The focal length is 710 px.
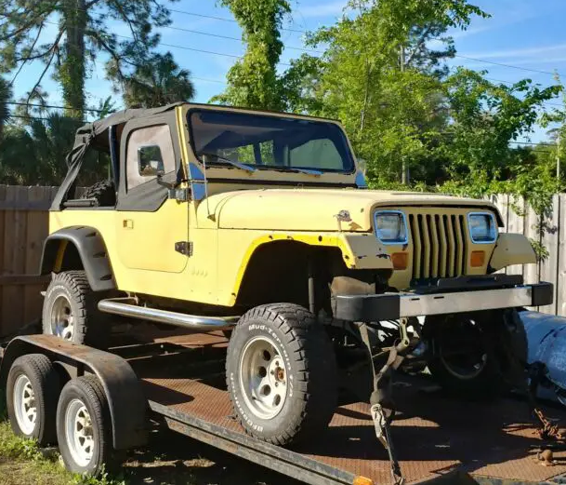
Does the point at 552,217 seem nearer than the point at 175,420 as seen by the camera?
No

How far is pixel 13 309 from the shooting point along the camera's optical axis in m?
8.42

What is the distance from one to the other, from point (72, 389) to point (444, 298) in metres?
2.61

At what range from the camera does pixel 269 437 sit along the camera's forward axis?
3935mm

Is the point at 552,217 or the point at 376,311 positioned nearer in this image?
the point at 376,311

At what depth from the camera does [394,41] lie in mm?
10889

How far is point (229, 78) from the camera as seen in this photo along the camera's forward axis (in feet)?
43.5

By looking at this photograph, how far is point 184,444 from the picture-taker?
579 centimetres

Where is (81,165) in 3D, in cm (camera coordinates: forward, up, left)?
(689, 74, 194)

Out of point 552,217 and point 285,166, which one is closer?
point 285,166

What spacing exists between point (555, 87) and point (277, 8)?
561cm

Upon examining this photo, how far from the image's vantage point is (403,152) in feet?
35.6

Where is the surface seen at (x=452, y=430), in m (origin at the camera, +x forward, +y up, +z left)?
(4.44, -1.17, -1.05)

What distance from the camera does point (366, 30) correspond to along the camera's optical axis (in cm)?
1077

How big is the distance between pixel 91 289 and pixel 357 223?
9.96 ft

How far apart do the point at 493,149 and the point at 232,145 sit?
6.21 meters

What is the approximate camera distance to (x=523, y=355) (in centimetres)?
465

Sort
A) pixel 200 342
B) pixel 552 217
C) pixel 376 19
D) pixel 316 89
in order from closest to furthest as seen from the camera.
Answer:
pixel 200 342 < pixel 552 217 < pixel 376 19 < pixel 316 89

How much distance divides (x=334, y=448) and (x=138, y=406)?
1.41 m

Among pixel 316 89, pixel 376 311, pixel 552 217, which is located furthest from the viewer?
pixel 316 89

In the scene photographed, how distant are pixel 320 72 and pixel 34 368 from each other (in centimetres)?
845

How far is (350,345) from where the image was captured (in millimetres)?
5125

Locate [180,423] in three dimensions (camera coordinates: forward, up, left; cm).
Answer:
(450, -114, 64)
